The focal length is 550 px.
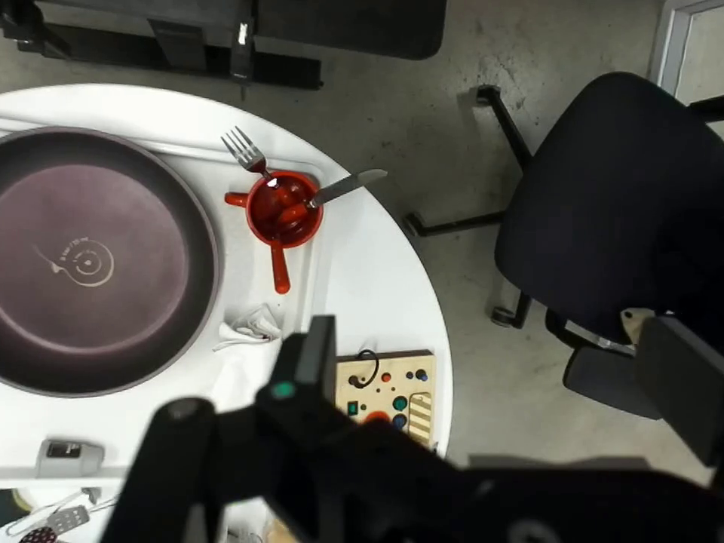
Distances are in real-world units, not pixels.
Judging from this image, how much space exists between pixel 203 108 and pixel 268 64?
744 millimetres

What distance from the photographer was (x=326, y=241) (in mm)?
755

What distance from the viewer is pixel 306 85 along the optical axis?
1.396 metres

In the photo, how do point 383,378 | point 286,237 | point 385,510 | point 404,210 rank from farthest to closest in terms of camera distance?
point 404,210
point 383,378
point 286,237
point 385,510

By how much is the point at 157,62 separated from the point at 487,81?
867 millimetres

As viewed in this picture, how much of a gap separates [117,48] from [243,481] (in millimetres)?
1401

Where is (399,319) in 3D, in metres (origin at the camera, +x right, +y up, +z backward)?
(0.054, -0.069, -0.799)

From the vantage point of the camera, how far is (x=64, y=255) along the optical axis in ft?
2.223

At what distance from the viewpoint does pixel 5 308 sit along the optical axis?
67.3cm

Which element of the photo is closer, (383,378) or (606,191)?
(383,378)

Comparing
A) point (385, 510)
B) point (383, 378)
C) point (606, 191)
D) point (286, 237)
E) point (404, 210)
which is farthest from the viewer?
point (404, 210)

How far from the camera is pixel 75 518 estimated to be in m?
0.720

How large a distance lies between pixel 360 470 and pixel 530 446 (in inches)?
73.13

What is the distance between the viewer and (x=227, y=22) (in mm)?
489

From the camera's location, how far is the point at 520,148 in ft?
4.762

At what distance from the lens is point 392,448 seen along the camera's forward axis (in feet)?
0.299

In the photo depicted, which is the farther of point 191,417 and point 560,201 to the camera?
point 560,201

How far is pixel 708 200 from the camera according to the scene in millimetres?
1114

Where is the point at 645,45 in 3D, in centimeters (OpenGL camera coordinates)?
(85.0, 67.8, -163.5)

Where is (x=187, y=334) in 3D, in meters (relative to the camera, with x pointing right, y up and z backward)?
(-0.211, -0.076, -0.678)

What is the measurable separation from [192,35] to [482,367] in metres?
1.206

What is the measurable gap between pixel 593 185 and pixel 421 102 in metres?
0.603

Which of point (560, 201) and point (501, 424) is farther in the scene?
point (501, 424)
